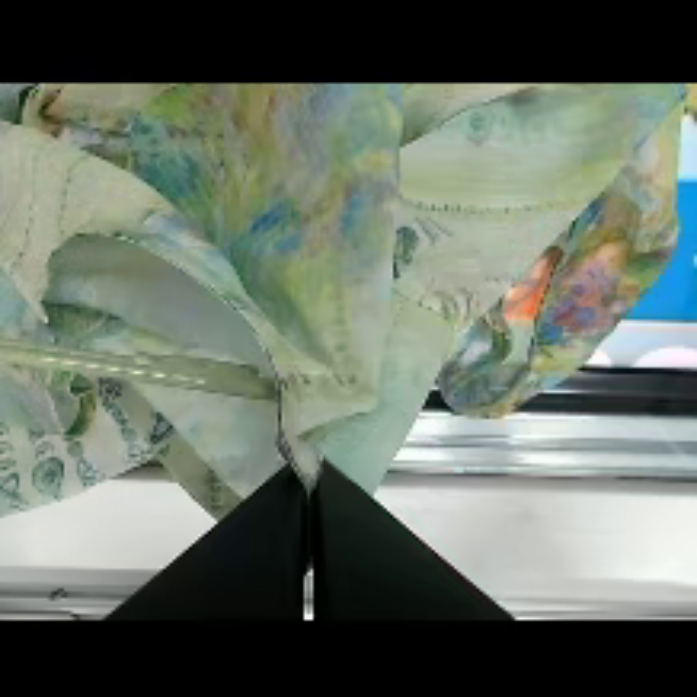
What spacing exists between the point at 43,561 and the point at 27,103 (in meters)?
0.257

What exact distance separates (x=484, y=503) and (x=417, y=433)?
0.059 meters

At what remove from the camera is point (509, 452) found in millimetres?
415

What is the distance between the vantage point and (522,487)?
0.421 meters

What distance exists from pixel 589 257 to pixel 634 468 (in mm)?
129

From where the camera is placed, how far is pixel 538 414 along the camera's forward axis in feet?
1.344

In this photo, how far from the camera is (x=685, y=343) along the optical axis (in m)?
0.397

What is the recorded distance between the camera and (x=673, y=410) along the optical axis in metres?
0.411

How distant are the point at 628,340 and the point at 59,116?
30.6 cm

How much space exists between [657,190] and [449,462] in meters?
0.172

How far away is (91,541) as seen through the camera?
0.420 metres

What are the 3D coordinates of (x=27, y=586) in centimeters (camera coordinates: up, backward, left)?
(-14.4, -42.8, 19.4)

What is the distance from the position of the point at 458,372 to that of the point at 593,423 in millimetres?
84

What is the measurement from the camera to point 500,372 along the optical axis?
0.389 meters

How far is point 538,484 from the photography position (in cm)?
42.1

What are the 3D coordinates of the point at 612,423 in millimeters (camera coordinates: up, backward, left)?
(-42, -413, -145)

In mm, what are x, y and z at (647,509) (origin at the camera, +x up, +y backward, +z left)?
(-93, -427, -171)

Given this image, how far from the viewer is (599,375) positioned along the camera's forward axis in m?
0.405
